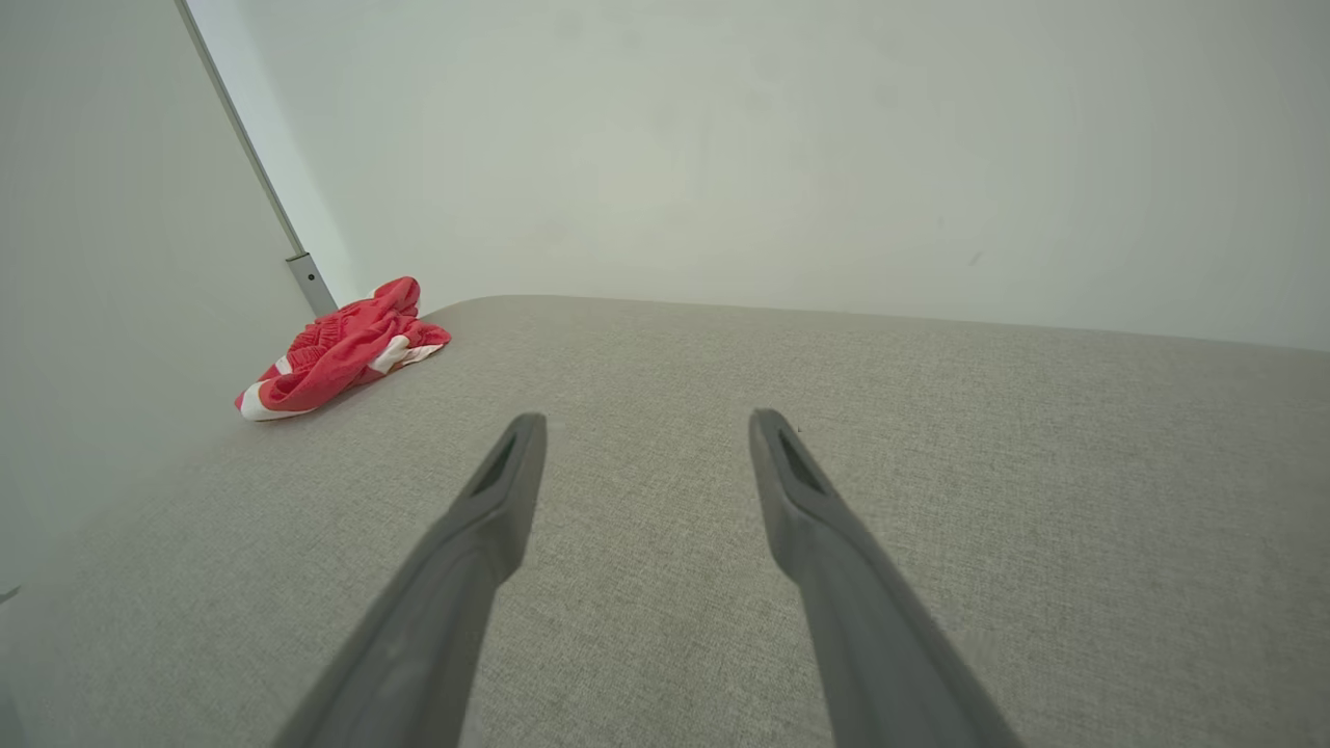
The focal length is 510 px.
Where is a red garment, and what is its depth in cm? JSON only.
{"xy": [371, 339], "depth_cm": 44.0}
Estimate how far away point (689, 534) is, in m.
0.216
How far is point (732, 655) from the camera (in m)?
0.170
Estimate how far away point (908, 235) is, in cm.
50.1
